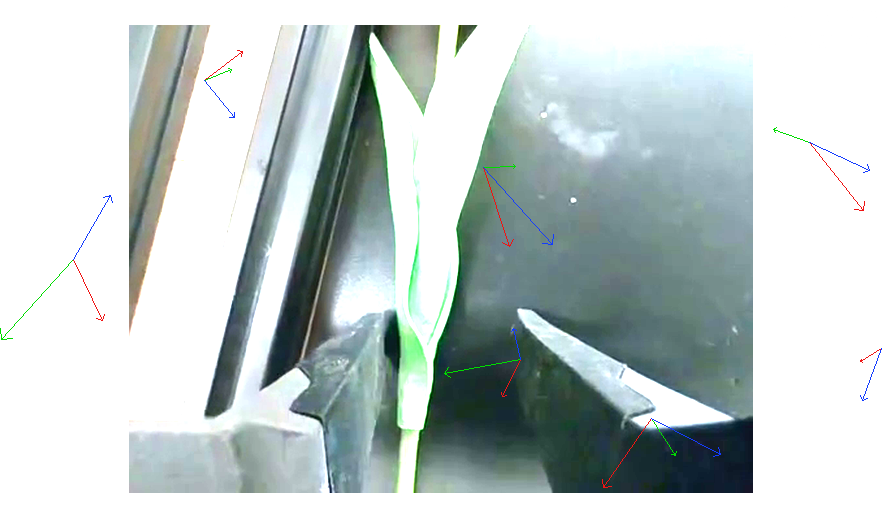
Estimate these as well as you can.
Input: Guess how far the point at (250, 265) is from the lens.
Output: About 4.8 inches.
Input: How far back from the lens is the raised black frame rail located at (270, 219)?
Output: About 4.8 inches.
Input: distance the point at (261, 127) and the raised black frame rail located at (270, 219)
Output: About 1.1 inches.
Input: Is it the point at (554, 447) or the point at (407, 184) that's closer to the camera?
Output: The point at (554, 447).
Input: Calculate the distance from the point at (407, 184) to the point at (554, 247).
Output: About 1.8 inches.
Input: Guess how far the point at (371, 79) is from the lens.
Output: About 5.0 inches.
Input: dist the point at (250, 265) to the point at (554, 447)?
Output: About 3.7 inches.
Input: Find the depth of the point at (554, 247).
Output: About 4.9 inches.
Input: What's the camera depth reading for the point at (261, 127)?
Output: About 4.9 inches.
